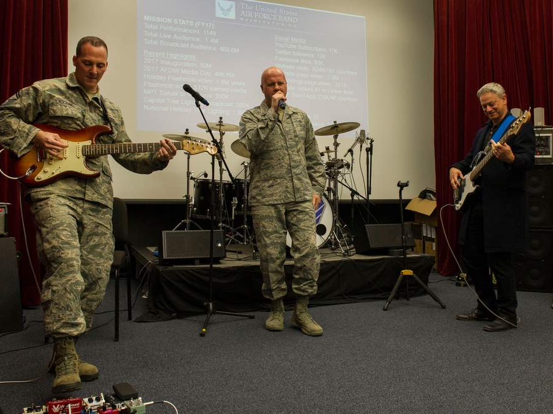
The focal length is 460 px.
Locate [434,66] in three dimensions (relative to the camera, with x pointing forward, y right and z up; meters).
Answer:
(5.70, 1.97, 1.75)

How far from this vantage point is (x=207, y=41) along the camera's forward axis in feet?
17.0

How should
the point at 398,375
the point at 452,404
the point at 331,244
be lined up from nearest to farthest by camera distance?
the point at 452,404 → the point at 398,375 → the point at 331,244

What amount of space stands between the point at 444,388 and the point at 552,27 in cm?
440

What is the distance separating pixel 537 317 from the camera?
341 centimetres

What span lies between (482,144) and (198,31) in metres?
3.36

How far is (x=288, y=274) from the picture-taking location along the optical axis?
393 cm

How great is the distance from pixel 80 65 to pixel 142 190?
9.41 feet

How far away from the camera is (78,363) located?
85.9 inches

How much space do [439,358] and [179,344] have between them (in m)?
1.51

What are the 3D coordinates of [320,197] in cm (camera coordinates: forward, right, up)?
(329, 32, 7)

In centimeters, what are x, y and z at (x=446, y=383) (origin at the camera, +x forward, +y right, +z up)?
(211, 79, -82)

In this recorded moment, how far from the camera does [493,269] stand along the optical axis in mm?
3170

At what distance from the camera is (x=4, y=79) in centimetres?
406

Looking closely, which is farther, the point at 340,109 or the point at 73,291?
the point at 340,109

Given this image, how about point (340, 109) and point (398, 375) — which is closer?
point (398, 375)

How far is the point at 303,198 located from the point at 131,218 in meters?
3.00

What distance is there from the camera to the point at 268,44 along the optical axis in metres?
5.41

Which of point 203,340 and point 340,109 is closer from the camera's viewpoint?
point 203,340

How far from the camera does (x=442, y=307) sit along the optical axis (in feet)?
12.3

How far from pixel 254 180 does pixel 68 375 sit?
171 centimetres

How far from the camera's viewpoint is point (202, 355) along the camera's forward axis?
259cm

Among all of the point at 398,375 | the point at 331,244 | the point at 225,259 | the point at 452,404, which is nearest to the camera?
the point at 452,404
